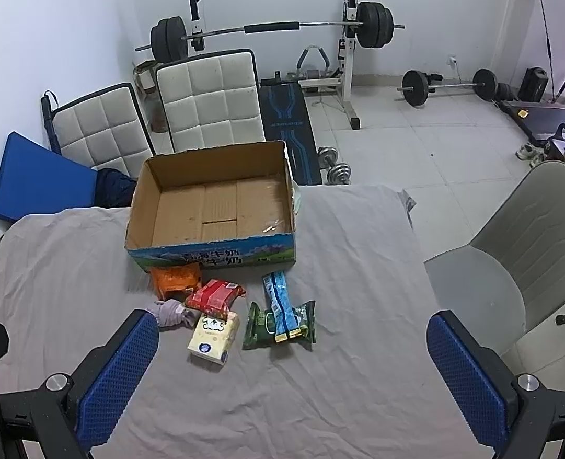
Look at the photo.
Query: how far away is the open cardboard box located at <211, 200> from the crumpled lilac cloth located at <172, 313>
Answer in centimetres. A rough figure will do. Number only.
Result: 29
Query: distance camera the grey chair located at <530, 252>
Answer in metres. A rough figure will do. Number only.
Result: 0.79
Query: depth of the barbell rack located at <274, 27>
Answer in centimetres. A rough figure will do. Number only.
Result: 171
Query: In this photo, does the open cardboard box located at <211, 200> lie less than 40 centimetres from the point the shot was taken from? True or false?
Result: False
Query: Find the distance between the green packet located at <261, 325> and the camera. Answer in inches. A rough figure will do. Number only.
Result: 23
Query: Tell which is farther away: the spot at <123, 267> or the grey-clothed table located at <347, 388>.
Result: spot at <123, 267>
